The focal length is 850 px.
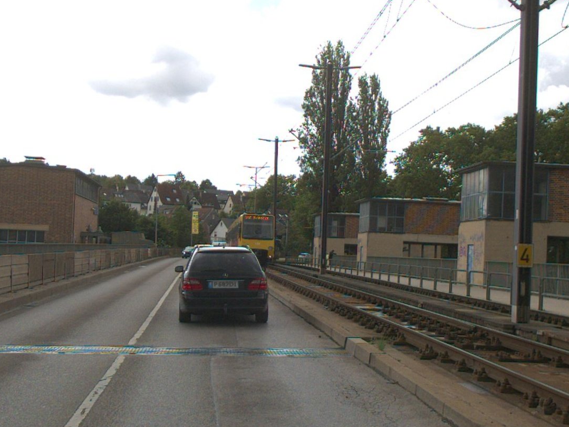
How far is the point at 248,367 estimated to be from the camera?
1047cm

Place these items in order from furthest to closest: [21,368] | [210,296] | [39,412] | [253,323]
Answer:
[253,323], [210,296], [21,368], [39,412]

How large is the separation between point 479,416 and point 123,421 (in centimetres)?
293

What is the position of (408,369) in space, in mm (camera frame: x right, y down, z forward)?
(1362, 1639, 9445)

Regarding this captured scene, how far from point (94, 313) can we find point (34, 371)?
27.7ft

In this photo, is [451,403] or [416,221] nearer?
[451,403]

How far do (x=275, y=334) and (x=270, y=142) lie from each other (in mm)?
53516

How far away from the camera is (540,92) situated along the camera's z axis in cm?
1543

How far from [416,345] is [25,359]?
5.77 meters

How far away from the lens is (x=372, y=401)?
328 inches

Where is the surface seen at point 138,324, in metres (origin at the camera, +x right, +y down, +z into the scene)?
(-2.74, 1.98, 15.77)

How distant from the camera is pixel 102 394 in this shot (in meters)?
8.24

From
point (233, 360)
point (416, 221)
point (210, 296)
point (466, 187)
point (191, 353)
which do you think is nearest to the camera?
point (233, 360)

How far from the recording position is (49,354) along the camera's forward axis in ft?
36.5

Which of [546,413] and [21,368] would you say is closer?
[546,413]

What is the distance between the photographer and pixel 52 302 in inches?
812

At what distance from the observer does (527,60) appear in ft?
50.5

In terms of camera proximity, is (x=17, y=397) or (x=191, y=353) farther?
(x=191, y=353)

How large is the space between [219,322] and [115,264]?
3112 centimetres

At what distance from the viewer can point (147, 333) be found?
14277 millimetres

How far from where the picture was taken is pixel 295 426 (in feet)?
22.9

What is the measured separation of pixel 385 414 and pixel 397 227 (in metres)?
63.0

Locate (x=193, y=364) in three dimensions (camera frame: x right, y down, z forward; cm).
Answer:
(-115, 181, 1062)
